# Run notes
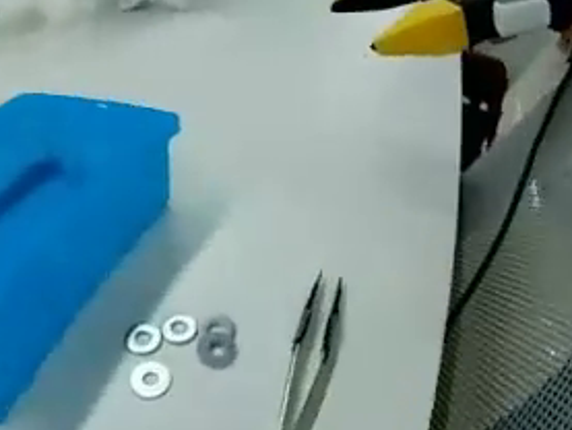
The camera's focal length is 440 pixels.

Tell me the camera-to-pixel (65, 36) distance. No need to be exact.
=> about 0.51 metres
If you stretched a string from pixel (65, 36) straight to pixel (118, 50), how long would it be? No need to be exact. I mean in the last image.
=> about 0.13 metres
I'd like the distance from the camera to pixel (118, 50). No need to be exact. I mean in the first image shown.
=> about 0.45 metres
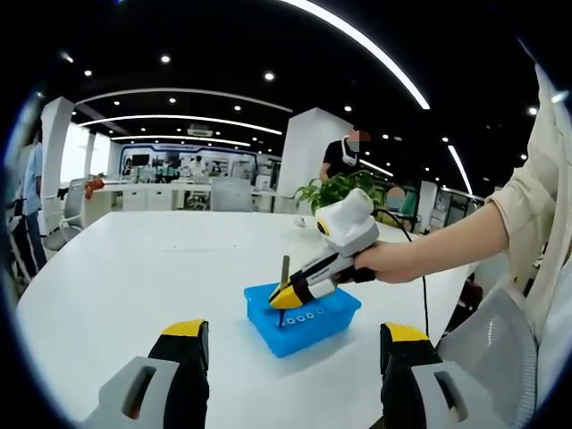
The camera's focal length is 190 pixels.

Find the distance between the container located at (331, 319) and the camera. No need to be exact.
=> about 0.26 metres
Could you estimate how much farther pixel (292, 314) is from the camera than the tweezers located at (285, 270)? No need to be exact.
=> about 0.06 metres
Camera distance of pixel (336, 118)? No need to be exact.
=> about 3.04 metres
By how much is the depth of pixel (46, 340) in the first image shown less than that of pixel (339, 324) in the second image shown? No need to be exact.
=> 0.13 metres
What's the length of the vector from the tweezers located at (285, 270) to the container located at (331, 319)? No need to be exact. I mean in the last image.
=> about 0.10 metres
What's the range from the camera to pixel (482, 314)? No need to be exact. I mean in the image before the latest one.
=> about 0.22 metres
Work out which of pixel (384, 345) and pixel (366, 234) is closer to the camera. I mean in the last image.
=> pixel (384, 345)
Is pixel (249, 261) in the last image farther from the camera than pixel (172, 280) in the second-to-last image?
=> yes
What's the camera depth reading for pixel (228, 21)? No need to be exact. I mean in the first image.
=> about 0.58 metres
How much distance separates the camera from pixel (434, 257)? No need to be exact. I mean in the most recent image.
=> about 0.20 metres
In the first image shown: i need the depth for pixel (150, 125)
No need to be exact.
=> about 0.22 metres
